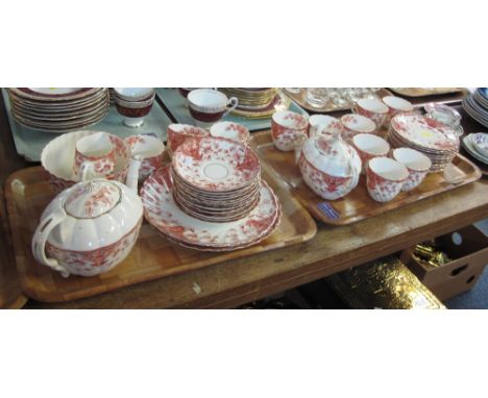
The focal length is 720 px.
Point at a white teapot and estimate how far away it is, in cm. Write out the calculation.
Pixel: (90, 226)
Opposite edges: (41, 263), (140, 163)
Apparent size = √((140 - 41)² + (263 - 163)²) = 141 px
Real size ≈ 21.4 cm
Distance from the camera = focal length · real size / apparent size = 720 · 21.4 / 141 = 109.3 cm
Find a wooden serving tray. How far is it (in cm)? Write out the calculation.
Pixel: (141, 256)
Opposite edges: (14, 246), (314, 233)
Apparent size = √((314 - 14)² + (246 - 233)²) = 300 px
Real size ≈ 49.9 cm
Distance from the camera = focal length · real size / apparent size = 720 · 49.9 / 300 = 119.8 cm
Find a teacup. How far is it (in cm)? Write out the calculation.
Pixel: (210, 105)
Opposite edges: (189, 106), (238, 103)
Apparent size = √((238 - 189)² + (106 - 103)²) = 49 px
Real size ≈ 10.2 cm
Distance from the camera = focal length · real size / apparent size = 720 · 10.2 / 49 = 149.9 cm
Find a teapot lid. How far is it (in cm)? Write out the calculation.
Pixel: (93, 199)
Opposite edges: (65, 208), (120, 190)
Apparent size = √((120 - 65)² + (208 - 190)²) = 58 px
Real size ≈ 8.9 cm
Distance from the camera = focal length · real size / apparent size = 720 · 8.9 / 58 = 110.5 cm
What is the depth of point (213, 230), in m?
1.242
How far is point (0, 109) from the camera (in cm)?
149.9
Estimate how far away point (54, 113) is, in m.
1.384
